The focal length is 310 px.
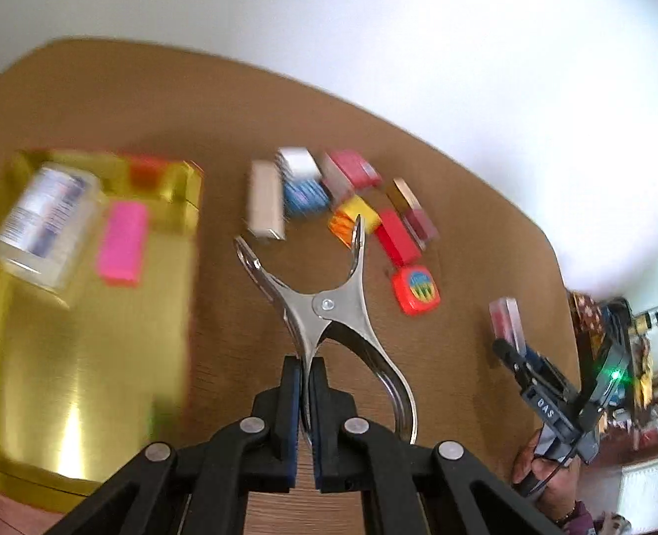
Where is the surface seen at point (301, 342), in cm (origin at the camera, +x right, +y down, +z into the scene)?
(-1.0, 2.8, 11.2)

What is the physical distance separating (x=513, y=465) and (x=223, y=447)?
406mm

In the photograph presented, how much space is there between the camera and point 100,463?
0.123 meters

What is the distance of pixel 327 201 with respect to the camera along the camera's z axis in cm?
29.2

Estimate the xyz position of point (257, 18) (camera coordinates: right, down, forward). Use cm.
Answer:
(-10.3, -40.4, 36.0)

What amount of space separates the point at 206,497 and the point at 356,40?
1.741 ft

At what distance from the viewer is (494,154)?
0.495m

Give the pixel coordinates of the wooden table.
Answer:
[228, 104]

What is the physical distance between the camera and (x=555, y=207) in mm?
537

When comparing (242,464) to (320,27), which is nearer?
(242,464)

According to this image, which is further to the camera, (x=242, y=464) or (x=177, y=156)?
(x=177, y=156)

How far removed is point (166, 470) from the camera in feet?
0.168

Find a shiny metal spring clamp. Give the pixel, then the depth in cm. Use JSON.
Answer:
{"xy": [327, 307], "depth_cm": 12.0}

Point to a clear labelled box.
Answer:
(44, 223)

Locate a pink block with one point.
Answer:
(122,243)

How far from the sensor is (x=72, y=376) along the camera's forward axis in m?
0.138

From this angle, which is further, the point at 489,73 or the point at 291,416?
the point at 489,73

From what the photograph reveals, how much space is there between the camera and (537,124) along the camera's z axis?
408 mm

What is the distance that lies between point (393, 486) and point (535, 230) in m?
0.731

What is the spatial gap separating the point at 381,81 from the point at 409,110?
0.238 ft

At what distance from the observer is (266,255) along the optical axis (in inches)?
9.89

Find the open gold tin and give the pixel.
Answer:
[59, 362]
